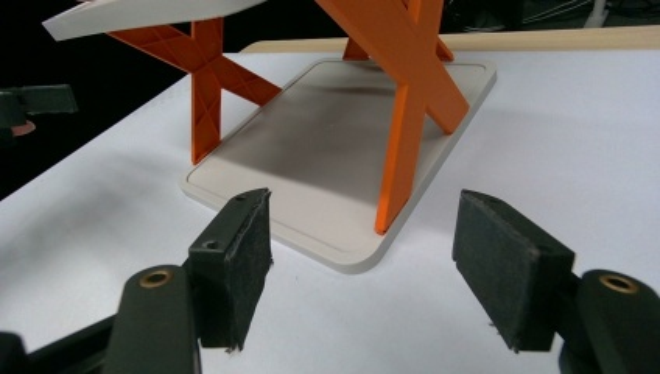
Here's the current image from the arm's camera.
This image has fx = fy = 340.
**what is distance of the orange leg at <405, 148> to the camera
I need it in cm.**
Close to 20.9 cm.

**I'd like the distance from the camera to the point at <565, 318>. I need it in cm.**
Approximately 5.9 cm.

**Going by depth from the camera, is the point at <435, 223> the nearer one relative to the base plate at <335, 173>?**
yes

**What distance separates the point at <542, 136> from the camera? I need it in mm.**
The point at <542, 136> sits about 256 mm away.

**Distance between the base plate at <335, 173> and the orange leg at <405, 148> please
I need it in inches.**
approx 3.4 in

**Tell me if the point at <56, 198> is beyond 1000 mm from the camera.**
no

